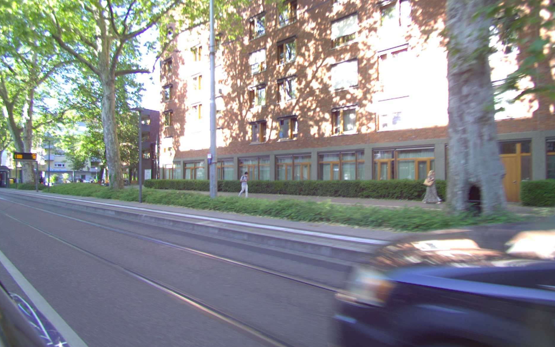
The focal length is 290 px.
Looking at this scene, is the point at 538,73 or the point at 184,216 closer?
the point at 538,73

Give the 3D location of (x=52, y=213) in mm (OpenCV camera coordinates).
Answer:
(-10409, 1790, 13402)

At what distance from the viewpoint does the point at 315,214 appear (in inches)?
315

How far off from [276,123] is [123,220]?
1619cm

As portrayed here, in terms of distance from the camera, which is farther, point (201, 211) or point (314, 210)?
point (201, 211)

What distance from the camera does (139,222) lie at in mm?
9243

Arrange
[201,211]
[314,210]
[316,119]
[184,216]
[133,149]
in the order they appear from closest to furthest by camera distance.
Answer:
[314,210] → [184,216] → [201,211] → [316,119] → [133,149]

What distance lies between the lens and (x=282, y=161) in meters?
24.5

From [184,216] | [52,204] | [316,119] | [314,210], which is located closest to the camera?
[314,210]

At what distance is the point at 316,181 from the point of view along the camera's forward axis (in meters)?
20.2

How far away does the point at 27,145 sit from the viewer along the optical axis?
106 feet

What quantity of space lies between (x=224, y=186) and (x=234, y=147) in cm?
400

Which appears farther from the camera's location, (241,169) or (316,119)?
(241,169)

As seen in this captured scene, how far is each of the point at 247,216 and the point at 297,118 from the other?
14.8 m

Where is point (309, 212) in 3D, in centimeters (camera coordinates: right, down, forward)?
(89, 104, 819)

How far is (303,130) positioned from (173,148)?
1825 cm

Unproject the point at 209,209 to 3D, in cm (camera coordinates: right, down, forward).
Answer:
(-251, 128, 1086)

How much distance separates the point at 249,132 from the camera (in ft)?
85.7

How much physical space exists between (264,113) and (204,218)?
1747 cm

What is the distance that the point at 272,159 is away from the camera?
2435 cm

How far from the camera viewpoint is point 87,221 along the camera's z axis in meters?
10.5

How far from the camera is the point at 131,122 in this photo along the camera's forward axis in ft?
153

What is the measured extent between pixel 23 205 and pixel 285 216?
60.3 feet
